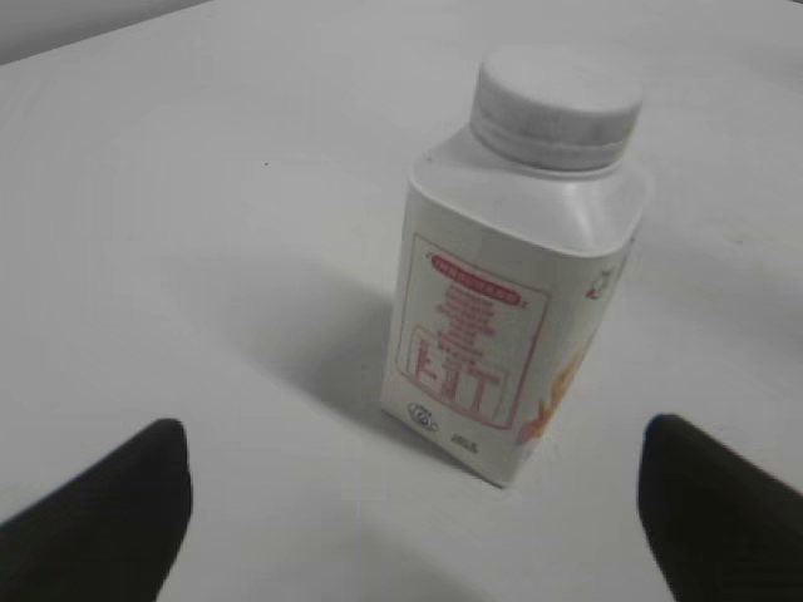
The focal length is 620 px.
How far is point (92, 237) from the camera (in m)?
0.26
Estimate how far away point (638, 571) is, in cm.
18.1
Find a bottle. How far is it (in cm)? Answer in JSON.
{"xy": [508, 326], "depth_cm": 15.9}
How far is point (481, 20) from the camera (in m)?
0.51
